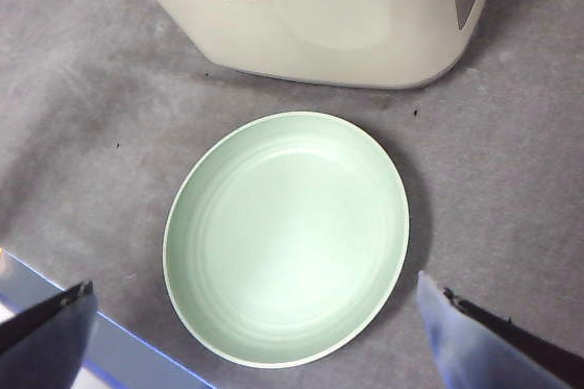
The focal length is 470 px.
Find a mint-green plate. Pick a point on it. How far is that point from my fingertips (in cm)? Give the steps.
Where the fingertips would meet: pixel (262, 293), depth ≈ 13.4 cm
Mint-green plate: pixel (286, 235), depth ≈ 37.5 cm
Ahead = object depth − fingertip depth = 37.5 − 13.4 = 24.1 cm
Right of the fingertips ≈ 1.9 cm
Down from the fingertips ≈ 0.0 cm
Straight-line distance = √(ahead² + right² + down²) = √(24.1² + 1.9² + 0.0²) = 24.2 cm
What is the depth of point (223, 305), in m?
0.375
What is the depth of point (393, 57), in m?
0.328
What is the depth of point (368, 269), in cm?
33.9
